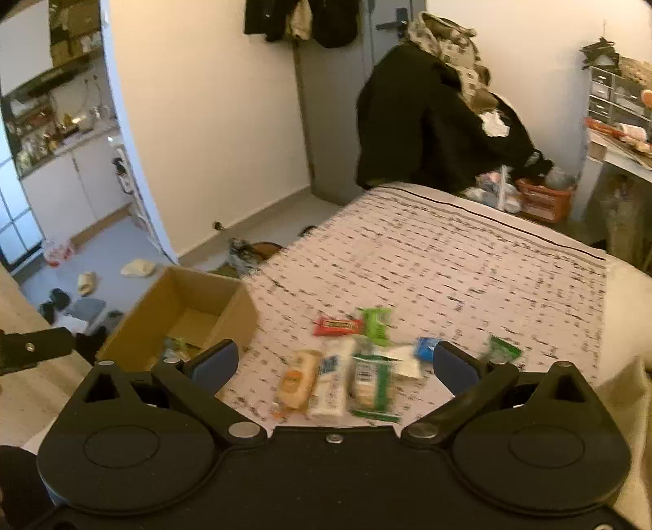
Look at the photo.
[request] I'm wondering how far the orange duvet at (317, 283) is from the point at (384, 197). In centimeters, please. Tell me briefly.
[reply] No orange duvet in view, so I can't say.
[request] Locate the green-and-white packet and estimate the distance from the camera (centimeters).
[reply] (373, 387), 31.1 centimetres
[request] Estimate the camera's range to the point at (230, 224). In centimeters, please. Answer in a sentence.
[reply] The estimated depth of the point at (230, 224) from the camera is 147.2 centimetres.
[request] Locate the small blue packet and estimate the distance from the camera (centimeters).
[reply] (426, 348), 35.2 centimetres
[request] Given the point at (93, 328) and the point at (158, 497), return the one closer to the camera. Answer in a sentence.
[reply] Of the point at (93, 328) and the point at (158, 497), nearest the camera position is the point at (158, 497).
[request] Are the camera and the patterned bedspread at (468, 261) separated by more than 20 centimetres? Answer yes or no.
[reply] yes
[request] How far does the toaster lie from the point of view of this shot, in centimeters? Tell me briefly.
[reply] I can't see the toaster here.
